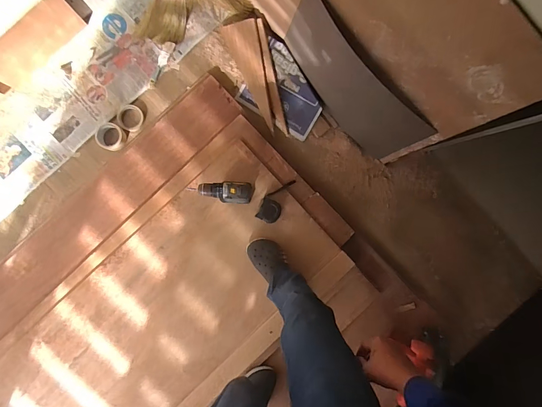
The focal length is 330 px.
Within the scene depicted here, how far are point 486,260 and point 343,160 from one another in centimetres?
73.7

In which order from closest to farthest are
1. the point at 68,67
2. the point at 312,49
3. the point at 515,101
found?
the point at 515,101 < the point at 312,49 < the point at 68,67

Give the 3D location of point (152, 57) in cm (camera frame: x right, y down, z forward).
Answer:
(-44.1, -54.2, 123.3)

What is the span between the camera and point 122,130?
4.036ft

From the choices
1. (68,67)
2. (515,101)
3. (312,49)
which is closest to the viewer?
(515,101)

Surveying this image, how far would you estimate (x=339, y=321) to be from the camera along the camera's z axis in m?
1.25

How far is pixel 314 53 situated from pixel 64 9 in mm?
853

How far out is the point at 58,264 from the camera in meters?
1.21

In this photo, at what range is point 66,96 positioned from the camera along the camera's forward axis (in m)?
1.22

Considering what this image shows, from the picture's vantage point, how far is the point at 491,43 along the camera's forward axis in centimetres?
71.5

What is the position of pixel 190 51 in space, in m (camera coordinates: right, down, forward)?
(-0.302, -0.573, 1.246)

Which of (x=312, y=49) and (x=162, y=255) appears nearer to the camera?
(x=312, y=49)

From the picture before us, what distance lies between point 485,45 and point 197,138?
0.92 metres

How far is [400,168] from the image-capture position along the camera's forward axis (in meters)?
1.32

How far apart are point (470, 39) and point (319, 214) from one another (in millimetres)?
709

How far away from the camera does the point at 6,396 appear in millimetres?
1189

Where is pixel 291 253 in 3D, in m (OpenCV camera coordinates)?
(0.079, 0.191, 1.258)

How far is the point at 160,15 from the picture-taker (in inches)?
46.62

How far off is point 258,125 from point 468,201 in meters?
0.90

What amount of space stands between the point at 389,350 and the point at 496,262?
106.3cm

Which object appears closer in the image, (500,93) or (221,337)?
(500,93)

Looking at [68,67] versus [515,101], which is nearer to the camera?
[515,101]

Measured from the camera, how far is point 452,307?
4.532 feet
